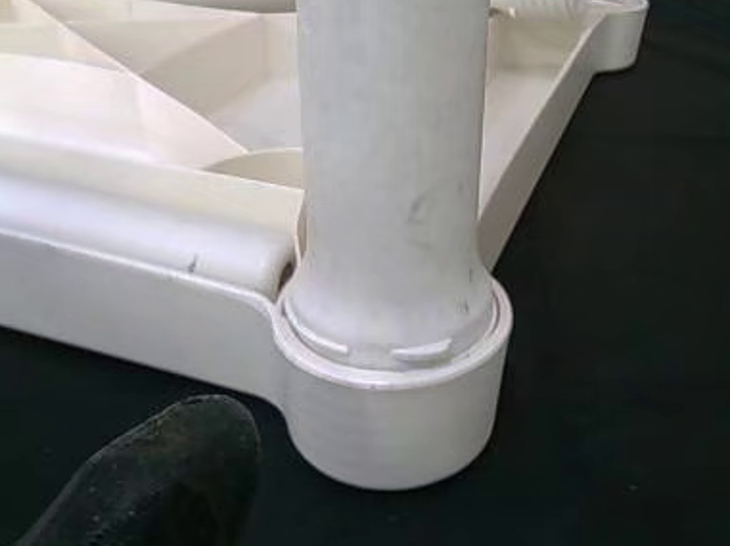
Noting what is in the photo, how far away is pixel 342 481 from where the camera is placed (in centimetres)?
20.2

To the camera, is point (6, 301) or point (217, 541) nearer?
point (217, 541)

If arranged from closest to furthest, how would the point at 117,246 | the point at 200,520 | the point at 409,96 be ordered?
the point at 200,520 → the point at 409,96 → the point at 117,246

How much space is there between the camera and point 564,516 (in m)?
0.199

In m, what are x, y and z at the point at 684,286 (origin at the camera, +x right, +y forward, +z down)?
(0.122, 0.287, 0.005)

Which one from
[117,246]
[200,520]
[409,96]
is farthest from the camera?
[117,246]

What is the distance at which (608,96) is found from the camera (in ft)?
1.448

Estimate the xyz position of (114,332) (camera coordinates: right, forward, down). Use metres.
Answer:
(-0.072, 0.232, 0.017)

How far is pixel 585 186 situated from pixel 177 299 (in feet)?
0.688

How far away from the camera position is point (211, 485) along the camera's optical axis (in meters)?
0.083

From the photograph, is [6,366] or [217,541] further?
[6,366]

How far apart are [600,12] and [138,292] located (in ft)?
1.146

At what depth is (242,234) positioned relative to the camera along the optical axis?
21.1cm

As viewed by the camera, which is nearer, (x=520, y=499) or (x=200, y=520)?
(x=200, y=520)

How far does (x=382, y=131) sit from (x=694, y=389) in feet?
0.483

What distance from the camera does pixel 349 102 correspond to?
153mm

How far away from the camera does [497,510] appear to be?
0.659 ft

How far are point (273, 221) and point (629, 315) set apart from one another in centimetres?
13.5

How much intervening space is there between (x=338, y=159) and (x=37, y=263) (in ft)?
0.358

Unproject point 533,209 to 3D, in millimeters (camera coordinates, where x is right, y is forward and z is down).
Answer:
(73, 332, -27)

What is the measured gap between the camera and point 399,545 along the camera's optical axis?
192mm

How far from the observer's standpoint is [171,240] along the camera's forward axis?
21.1 cm

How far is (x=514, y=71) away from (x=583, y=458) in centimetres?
29.6
